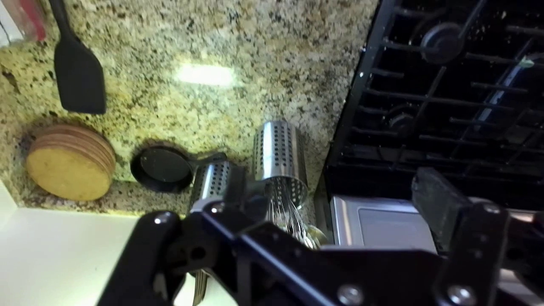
Where in the image can you see the granite counter? x=169, y=38
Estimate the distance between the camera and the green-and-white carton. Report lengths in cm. not in view
what's the real distance the point at x=73, y=141 to the black spatula seen at x=79, y=72
Report lengths in cm. 16.2 centimetres
